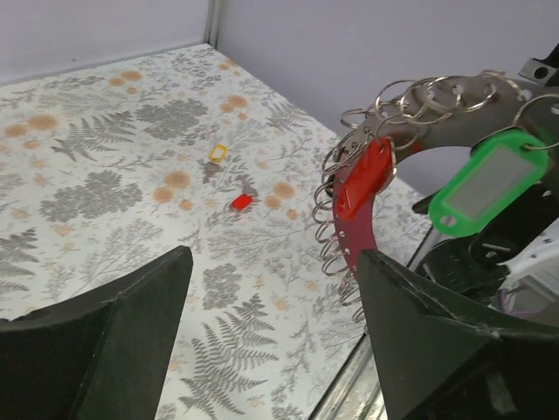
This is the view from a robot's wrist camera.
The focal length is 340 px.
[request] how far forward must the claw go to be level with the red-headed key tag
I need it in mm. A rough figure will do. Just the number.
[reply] 33
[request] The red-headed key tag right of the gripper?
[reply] yes
